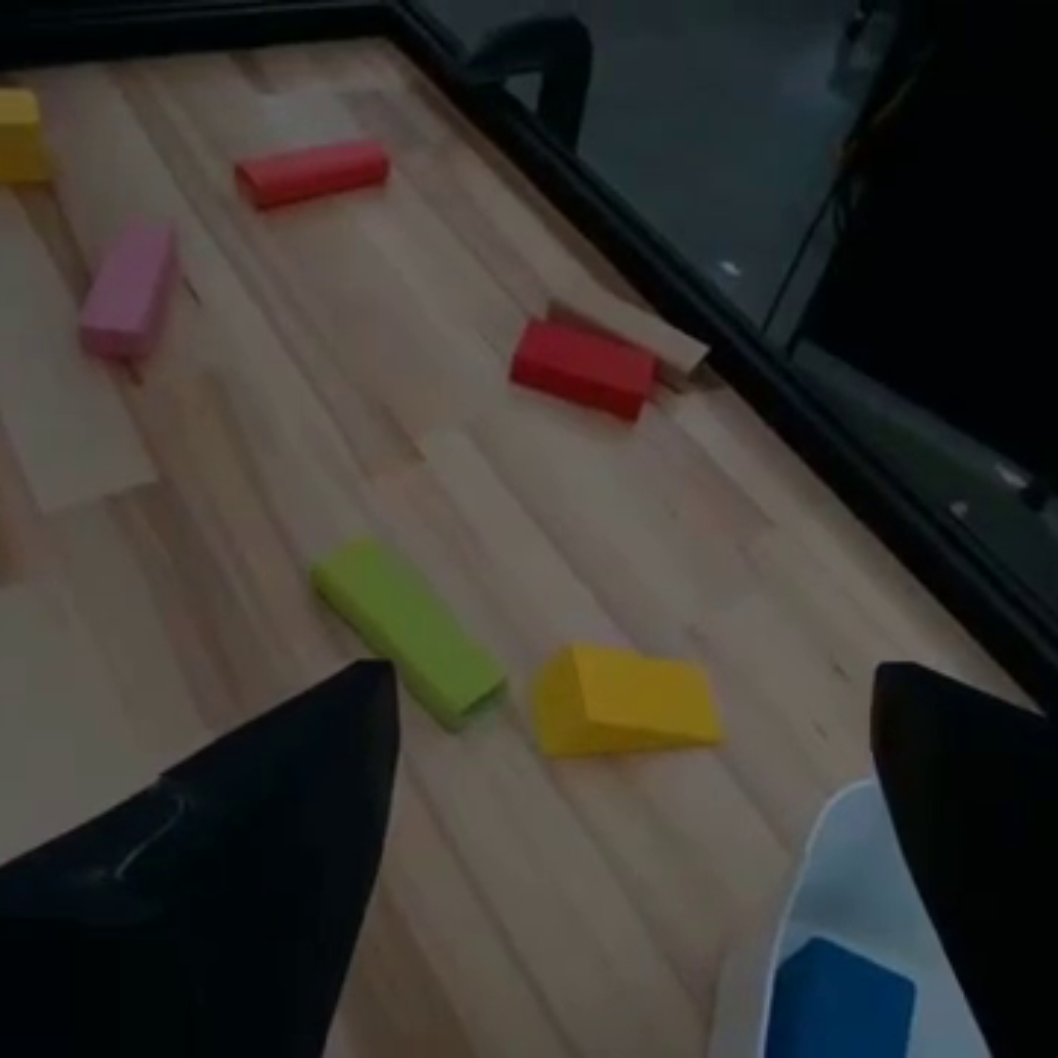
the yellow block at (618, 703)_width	1.3 inches
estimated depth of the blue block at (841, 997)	9.8 inches
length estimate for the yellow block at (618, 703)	2.4 inches
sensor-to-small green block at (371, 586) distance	12.8 inches
